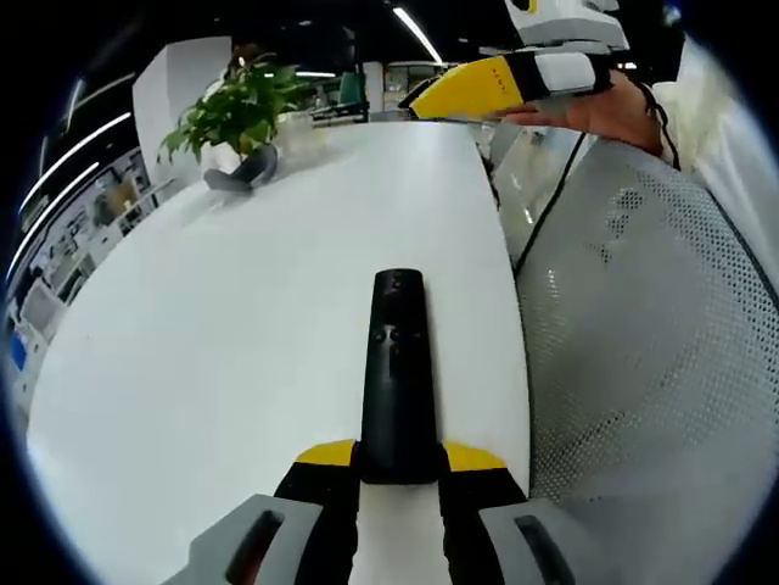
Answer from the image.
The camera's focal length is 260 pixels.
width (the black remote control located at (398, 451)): 3.4 centimeters.
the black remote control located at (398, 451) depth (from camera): 10.2 centimeters.
